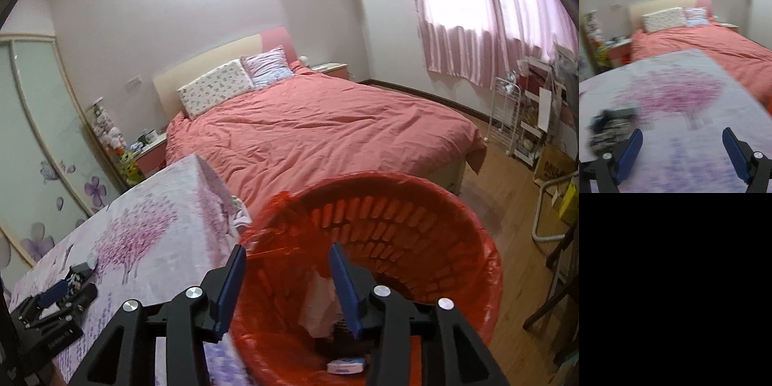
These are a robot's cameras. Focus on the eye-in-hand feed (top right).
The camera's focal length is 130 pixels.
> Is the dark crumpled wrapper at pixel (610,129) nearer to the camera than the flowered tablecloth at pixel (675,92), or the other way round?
the dark crumpled wrapper
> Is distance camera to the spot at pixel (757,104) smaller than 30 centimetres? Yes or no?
yes
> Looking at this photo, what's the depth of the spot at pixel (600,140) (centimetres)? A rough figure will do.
13 centimetres
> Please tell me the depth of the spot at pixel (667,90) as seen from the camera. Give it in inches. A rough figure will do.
10 inches
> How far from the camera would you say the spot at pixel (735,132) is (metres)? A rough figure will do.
0.17 metres
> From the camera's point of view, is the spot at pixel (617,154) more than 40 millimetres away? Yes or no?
yes
